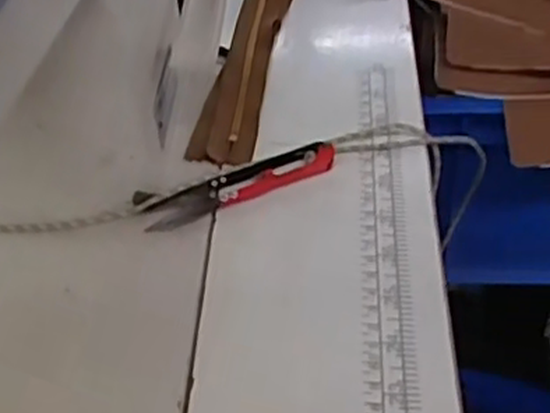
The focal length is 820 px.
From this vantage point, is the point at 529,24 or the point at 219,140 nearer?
the point at 219,140

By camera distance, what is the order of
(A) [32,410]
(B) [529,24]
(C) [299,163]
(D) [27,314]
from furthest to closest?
(B) [529,24] > (C) [299,163] > (D) [27,314] > (A) [32,410]

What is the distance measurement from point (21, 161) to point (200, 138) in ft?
0.337

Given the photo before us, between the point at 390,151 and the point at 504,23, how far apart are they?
18.1 centimetres

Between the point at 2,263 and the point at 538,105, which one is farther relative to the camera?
the point at 538,105

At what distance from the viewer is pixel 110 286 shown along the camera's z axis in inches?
15.31

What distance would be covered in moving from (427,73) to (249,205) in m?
0.241

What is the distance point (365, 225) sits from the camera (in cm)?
40.9

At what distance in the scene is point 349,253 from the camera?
1.294ft

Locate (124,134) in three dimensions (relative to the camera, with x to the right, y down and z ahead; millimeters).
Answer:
(-71, -34, 384)

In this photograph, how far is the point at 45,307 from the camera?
384mm

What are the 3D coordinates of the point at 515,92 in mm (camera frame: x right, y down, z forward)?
(168, -80, 577)

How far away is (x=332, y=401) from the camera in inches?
13.40

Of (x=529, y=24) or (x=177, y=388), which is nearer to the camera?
(x=177, y=388)

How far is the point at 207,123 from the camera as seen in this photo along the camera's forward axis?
451mm

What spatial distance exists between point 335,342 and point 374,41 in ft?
0.824

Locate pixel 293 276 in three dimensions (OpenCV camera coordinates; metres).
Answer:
(0.009, 0.033, 0.380)

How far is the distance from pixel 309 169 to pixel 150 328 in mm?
124

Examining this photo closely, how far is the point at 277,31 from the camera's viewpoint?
513mm

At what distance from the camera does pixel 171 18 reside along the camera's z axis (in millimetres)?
452

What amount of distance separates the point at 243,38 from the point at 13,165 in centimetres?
19.1

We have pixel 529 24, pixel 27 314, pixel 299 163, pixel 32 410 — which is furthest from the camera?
pixel 529 24

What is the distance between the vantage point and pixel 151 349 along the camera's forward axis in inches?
14.28
